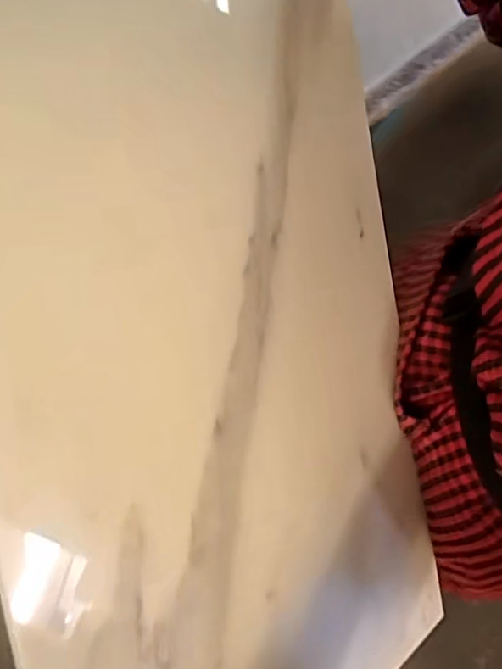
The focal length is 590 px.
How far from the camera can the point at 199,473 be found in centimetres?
34.0

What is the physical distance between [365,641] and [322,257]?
27.8 centimetres

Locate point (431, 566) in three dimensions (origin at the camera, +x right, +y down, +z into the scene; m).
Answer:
(0.150, 0.186, 0.483)

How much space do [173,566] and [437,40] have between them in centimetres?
51.5

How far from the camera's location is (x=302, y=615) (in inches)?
15.64

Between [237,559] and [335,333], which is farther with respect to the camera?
[335,333]

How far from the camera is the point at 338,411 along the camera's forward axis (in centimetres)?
41.9

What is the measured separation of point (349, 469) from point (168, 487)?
5.76 inches

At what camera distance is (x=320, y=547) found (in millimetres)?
404

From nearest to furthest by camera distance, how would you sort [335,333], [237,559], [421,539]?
1. [237,559]
2. [335,333]
3. [421,539]

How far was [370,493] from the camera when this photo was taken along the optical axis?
0.436 meters

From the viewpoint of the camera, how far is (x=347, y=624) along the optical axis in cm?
42.9

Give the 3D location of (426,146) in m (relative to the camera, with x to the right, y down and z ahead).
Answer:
(0.383, -0.410, 1.201)

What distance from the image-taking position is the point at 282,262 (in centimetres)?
39.4

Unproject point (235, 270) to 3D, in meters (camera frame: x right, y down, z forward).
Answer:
(-0.007, -0.040, 0.358)

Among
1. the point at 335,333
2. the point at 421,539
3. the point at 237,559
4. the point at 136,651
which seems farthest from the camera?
the point at 421,539

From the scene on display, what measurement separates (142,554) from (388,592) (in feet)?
0.730

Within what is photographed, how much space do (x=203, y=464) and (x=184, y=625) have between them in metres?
0.081

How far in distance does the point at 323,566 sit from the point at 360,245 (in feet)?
0.736

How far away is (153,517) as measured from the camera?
0.325 meters

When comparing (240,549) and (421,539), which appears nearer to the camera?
(240,549)

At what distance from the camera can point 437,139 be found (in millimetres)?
1192
